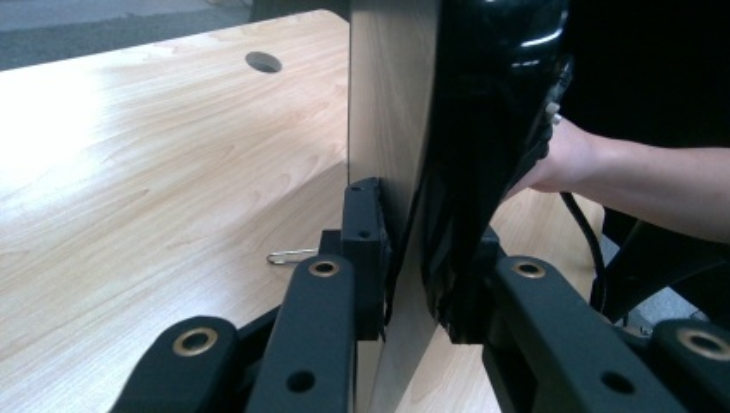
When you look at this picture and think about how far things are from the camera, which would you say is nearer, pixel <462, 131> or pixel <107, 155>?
Pixel <462, 131>
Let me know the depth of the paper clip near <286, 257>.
33.1 cm
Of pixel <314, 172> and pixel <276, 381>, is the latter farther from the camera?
No
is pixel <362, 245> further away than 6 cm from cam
Yes
